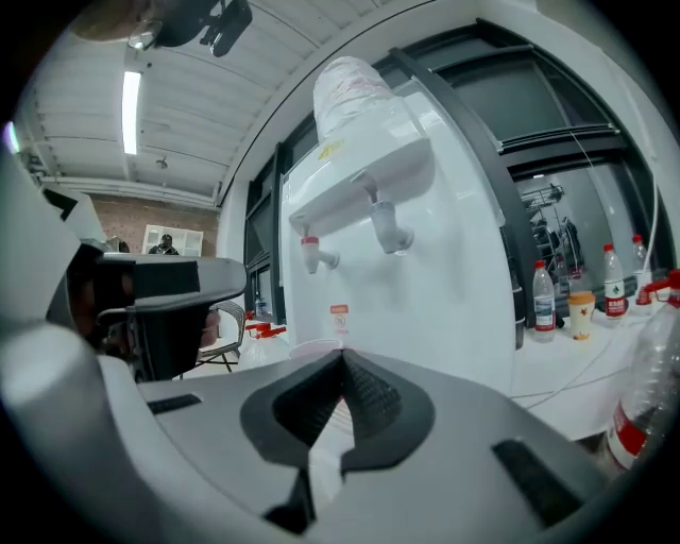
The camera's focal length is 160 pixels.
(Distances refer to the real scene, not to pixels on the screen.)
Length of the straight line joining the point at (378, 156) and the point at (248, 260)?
97.9 in
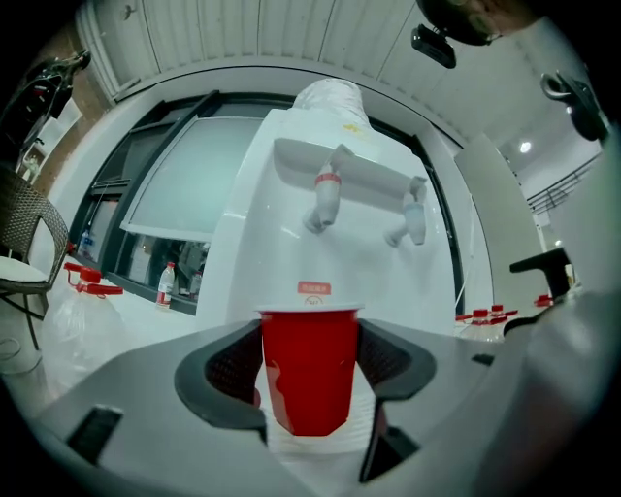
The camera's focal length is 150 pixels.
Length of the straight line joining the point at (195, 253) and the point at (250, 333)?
37.2 in
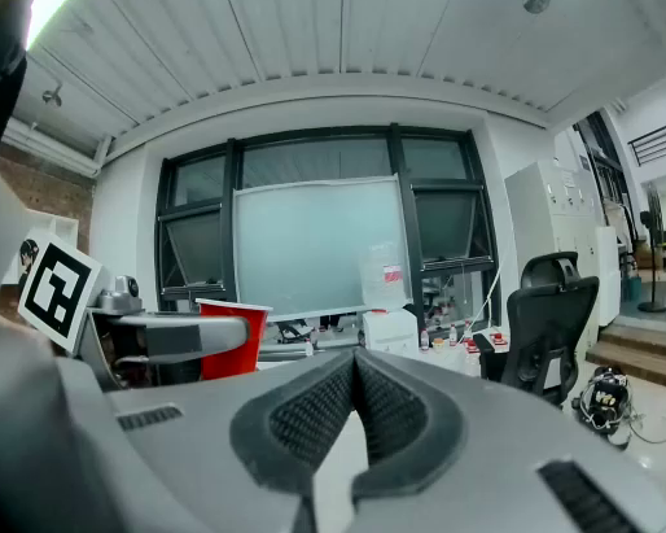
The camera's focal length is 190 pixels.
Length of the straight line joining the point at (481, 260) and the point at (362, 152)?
65.2 in
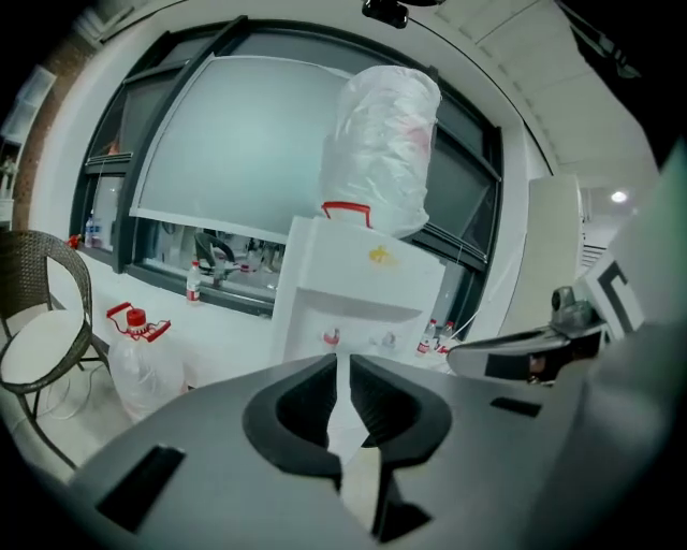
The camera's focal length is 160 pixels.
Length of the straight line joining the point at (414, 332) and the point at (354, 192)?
12.2 in
